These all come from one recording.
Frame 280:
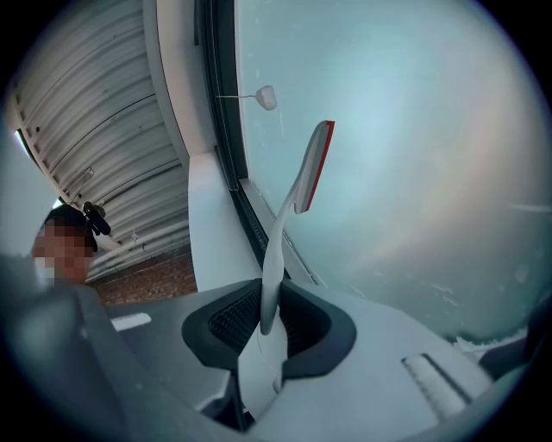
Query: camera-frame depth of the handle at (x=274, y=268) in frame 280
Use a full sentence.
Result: The range from the camera to the handle at (x=274, y=268) in frame 280 is 10.0 centimetres.
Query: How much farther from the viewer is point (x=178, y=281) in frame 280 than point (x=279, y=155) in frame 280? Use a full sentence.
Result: The extra depth of point (x=178, y=281) in frame 280 over point (x=279, y=155) in frame 280 is 95.6 centimetres.
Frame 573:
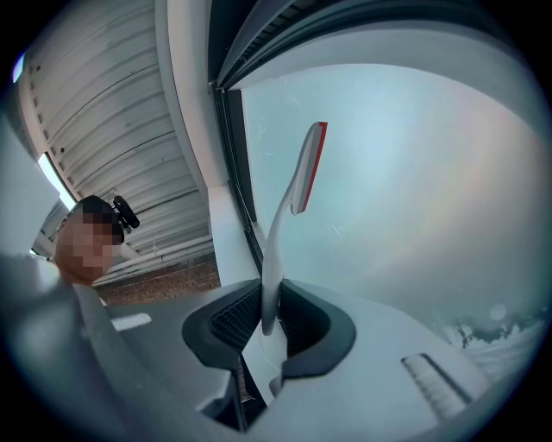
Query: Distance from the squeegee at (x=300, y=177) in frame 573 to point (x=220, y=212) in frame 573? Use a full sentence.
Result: The Euclidean distance from point (x=220, y=212) in frame 573 to the squeegee at (x=300, y=177) in frame 573 measures 106.1 centimetres.
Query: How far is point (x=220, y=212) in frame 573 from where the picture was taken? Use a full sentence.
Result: In camera coordinates, point (x=220, y=212) in frame 573 has a depth of 105.3 centimetres.
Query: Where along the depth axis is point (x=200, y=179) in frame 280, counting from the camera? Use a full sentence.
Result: The picture puts point (x=200, y=179) in frame 280 at a depth of 75.0 centimetres.
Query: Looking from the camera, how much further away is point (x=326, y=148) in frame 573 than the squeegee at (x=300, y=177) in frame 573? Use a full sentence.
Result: Relative to the squeegee at (x=300, y=177) in frame 573, point (x=326, y=148) in frame 573 is further back by 3.9 centimetres.
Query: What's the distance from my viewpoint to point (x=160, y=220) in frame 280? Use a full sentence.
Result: From where the picture was taken, point (x=160, y=220) in frame 280 is about 143.0 centimetres away.
